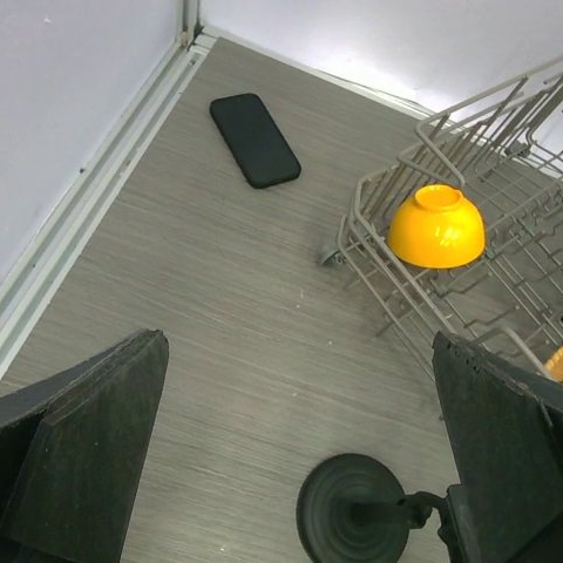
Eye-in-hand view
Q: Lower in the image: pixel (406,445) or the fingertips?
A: Pixel (406,445).
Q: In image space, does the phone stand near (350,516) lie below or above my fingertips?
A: Below.
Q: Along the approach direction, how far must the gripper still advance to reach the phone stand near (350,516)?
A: Around 2.5 cm.
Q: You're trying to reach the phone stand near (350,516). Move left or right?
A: Right.
